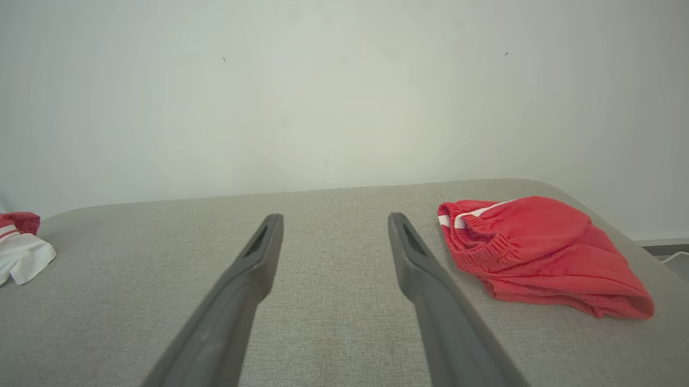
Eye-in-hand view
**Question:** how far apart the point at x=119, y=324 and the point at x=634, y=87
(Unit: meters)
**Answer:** 0.917 meters

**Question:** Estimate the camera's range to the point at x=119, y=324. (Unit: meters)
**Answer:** 0.252 meters

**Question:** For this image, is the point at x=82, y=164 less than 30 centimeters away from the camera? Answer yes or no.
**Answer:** no

